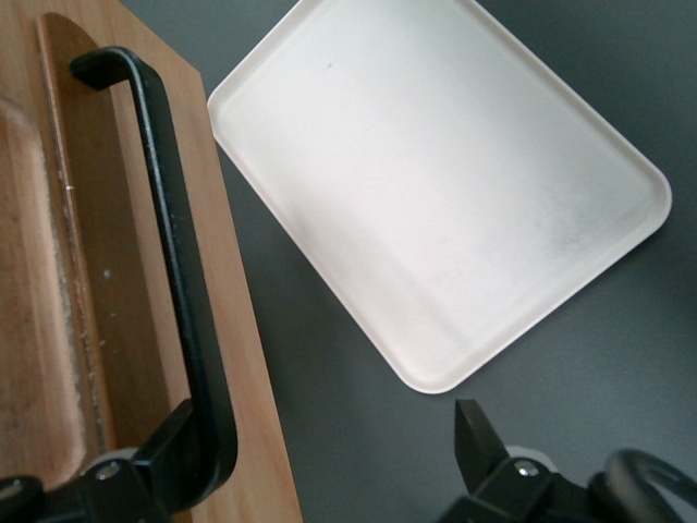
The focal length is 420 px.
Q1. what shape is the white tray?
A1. rectangle with rounded corners

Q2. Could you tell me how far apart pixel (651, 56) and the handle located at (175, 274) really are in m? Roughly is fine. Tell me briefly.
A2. Around 0.41 metres, point to point.

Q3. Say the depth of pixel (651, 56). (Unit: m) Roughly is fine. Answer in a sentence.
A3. It's about 0.34 metres away.

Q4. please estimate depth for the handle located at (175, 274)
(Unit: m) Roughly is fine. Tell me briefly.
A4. Approximately 0.14 metres.

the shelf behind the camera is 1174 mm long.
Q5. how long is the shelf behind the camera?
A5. 1174 mm

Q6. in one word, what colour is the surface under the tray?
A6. grey

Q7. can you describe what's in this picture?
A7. a white tray with rounded corners lies on a plain dark grey surface. on the left is a wooden object with carved grooves and a long black handle in front of it. black gripper parts with screws poke in along the bottom edge.

